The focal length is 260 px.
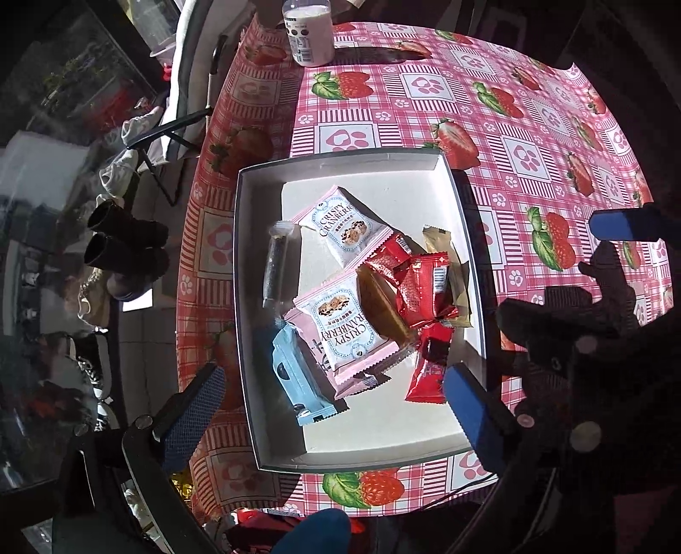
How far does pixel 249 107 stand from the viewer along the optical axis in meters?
0.276

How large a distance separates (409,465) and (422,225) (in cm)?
22.7

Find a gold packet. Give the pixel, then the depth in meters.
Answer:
[440,240], 0.230 meters

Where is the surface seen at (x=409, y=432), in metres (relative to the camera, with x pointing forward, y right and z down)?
(0.219, 0.073, 0.137)

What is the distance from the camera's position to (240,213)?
0.233 meters

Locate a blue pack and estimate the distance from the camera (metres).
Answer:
(297, 379), 0.218 metres

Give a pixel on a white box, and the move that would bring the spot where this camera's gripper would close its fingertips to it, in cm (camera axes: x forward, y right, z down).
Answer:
(255, 298), offset (11.3, -7.5, -2.7)

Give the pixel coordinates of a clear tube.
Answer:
[277, 264]

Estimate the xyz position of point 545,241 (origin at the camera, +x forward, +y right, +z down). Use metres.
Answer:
(0.237, 0.257, -0.060)

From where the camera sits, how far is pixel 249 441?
224 millimetres

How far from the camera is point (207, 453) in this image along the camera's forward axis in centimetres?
19.5

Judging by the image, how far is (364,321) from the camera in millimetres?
200

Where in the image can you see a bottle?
[308,31]

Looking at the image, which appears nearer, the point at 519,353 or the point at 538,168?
the point at 519,353

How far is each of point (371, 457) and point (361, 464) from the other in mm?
14

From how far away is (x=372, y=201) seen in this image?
0.825ft

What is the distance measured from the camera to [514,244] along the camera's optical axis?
0.240 metres

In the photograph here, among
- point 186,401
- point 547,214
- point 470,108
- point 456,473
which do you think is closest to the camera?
point 186,401

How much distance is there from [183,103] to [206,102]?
6.2 cm

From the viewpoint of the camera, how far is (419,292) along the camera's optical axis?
19.6 cm

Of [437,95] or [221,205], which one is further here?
[437,95]

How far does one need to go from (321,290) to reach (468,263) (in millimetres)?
133
